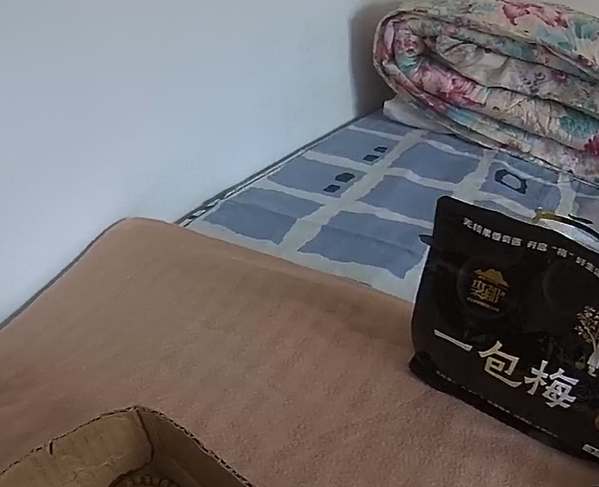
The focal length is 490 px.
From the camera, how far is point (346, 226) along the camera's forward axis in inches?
23.80

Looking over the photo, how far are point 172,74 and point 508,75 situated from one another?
0.627 m

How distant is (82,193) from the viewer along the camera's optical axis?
48.9cm

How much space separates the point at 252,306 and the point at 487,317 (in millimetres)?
208

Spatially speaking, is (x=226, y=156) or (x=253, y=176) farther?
(x=253, y=176)

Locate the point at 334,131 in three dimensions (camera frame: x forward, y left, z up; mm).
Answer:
(971, -73, 225)

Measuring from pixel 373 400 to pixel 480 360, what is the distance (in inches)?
3.40

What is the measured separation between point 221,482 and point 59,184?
0.355m

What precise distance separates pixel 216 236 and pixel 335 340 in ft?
0.761

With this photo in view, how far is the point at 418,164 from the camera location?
0.810 m

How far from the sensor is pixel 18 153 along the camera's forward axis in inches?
15.94

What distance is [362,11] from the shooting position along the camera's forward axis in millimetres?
955

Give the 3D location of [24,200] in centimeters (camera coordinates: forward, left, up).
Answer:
(42.3, 25.7, 5.5)

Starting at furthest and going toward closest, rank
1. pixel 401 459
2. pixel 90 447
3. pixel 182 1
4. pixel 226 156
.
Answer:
pixel 226 156 > pixel 182 1 > pixel 401 459 > pixel 90 447

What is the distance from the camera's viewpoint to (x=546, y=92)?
2.732 feet

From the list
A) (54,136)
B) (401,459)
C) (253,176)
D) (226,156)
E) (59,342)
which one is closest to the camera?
(401,459)

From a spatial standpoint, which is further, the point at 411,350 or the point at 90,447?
the point at 411,350

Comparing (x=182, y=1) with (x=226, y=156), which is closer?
(x=182, y=1)

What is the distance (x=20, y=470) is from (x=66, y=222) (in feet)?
1.014

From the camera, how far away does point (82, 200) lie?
1.606 feet

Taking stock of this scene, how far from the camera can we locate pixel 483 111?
895mm

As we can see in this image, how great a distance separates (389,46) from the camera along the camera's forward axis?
910mm

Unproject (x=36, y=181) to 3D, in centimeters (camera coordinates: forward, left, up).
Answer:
(43.2, 24.8, 7.3)
